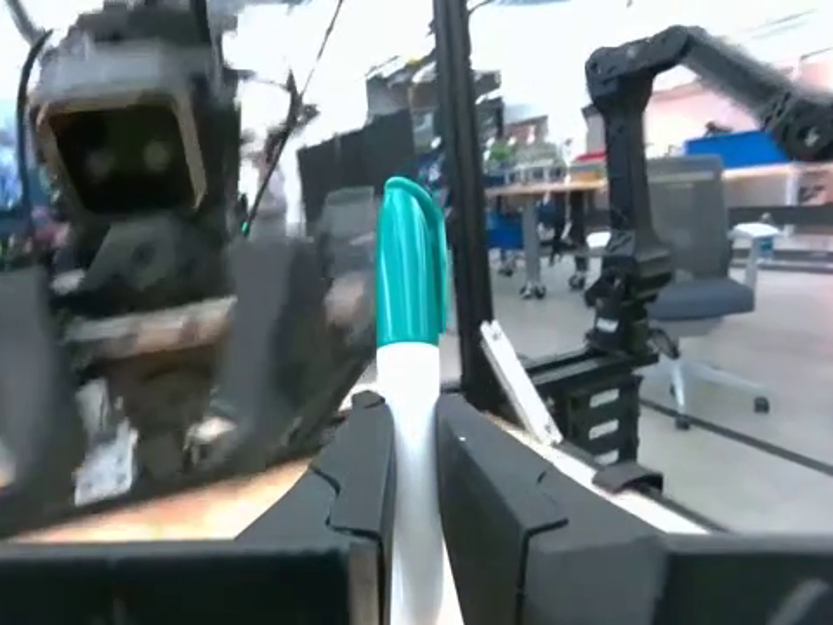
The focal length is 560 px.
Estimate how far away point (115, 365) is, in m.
0.19
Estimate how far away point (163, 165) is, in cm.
18.7
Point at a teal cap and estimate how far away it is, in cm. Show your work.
Location: (412, 254)
Endpoints: (377, 262), (448, 262)
Size in the image = 448 - 377 = 71 px
Actual size: about 1.5 cm
Distance from the camera = focal length * actual size / size in the image = 560 * 1.5 / 71 = 11.8 cm
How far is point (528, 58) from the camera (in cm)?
458.7
